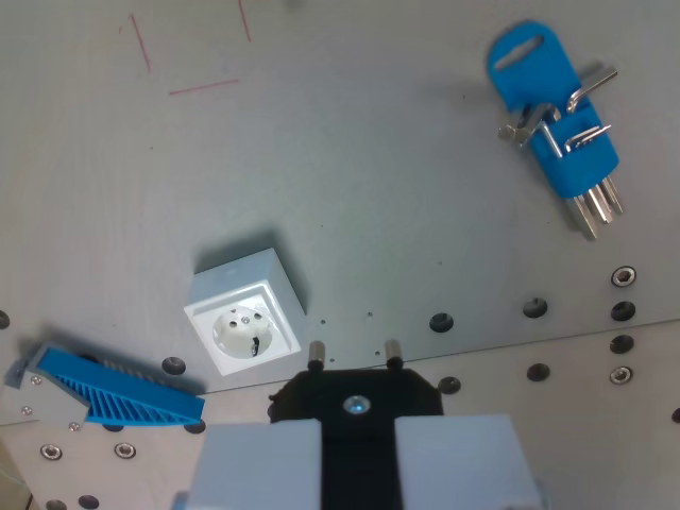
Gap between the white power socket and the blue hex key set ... 16 cm
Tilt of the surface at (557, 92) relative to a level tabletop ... 5°
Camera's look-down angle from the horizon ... 61°
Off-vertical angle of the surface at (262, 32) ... 90°
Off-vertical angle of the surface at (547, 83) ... 87°
